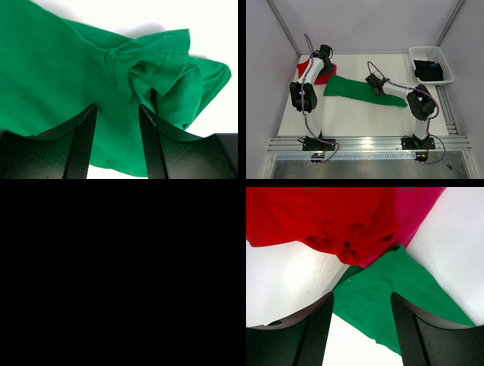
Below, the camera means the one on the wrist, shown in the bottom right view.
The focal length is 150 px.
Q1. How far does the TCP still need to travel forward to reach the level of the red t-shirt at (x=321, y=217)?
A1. Around 4.0 cm.

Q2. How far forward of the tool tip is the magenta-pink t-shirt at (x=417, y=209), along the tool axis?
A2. Around 10.0 cm.

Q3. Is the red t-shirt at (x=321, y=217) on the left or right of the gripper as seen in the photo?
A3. Left.

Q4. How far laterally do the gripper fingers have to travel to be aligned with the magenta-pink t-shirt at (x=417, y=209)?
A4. 7.0 cm to the right.

